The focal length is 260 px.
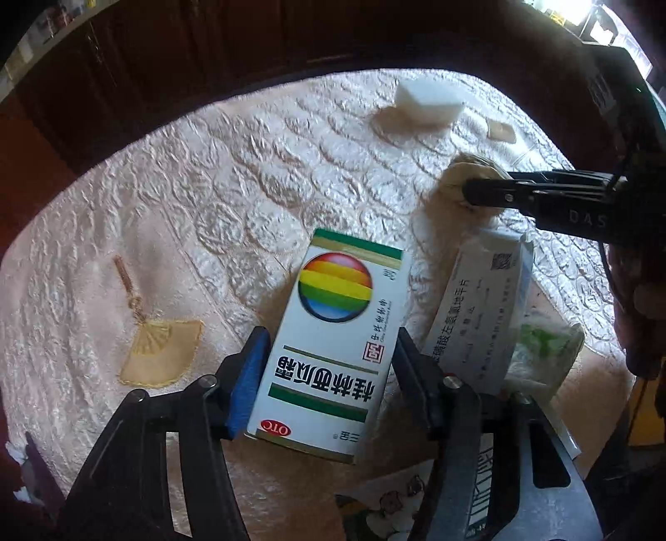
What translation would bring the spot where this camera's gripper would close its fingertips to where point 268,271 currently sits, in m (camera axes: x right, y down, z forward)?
(-0.035, -0.036, 0.016)

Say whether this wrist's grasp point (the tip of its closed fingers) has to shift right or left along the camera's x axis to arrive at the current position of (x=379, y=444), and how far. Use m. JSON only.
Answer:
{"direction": "right", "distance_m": 0.027}

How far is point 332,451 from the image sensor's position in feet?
0.28

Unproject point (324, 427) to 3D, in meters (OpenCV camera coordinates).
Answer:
(-0.002, 0.061, 0.088)

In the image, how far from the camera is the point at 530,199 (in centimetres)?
10.1

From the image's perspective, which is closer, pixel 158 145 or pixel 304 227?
pixel 304 227

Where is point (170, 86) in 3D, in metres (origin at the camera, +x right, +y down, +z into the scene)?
(-0.647, -0.757, 0.687)

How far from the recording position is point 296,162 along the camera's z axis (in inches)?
6.90

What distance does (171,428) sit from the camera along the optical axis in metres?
0.06

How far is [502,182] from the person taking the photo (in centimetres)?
12.3

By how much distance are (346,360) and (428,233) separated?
4.13 inches

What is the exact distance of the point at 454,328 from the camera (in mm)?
117

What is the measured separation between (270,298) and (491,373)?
12.0 cm

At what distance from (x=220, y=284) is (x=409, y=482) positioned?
0.14 metres

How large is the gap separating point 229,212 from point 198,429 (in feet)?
0.44

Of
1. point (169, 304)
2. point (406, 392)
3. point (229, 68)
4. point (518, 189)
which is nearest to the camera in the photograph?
point (406, 392)

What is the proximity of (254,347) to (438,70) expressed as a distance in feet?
1.34

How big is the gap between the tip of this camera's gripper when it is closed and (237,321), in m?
0.05

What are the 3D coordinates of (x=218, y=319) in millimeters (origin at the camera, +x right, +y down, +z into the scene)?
(-63, 27, 134)

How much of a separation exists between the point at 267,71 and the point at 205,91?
0.984 ft

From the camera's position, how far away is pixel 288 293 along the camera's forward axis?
14.2 cm

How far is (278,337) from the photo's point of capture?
10.2 centimetres

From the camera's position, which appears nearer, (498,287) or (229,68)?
(498,287)

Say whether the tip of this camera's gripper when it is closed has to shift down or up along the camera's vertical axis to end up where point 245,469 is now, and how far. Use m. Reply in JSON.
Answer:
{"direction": "down", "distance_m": 0.071}

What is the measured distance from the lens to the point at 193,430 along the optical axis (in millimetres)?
54

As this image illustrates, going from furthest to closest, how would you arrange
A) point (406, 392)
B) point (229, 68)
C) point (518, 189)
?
point (229, 68) > point (518, 189) > point (406, 392)

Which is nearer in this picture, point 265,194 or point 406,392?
point 406,392
